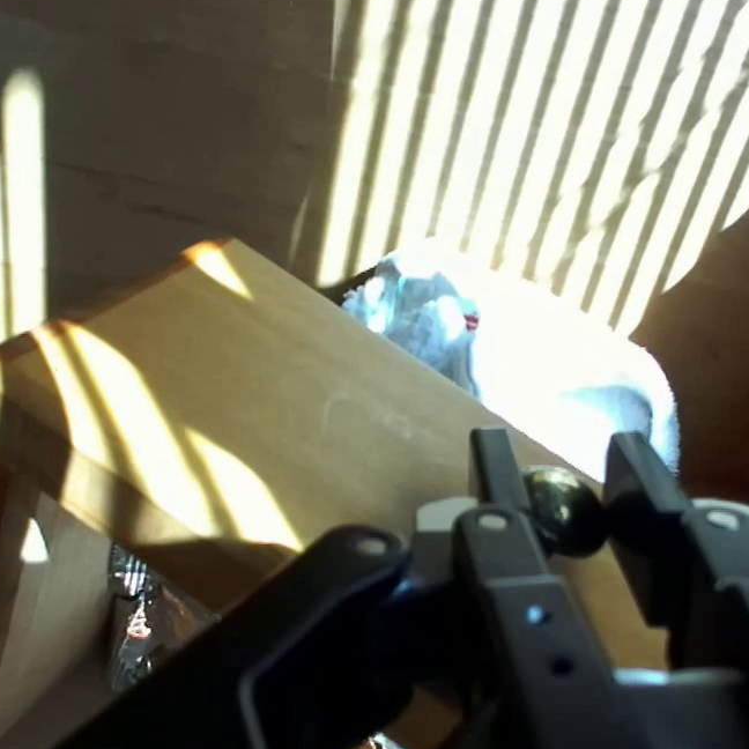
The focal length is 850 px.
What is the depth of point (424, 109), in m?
0.30
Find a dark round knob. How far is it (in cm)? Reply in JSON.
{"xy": [569, 517], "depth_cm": 16.0}
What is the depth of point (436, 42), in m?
0.29
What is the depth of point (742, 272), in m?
0.34
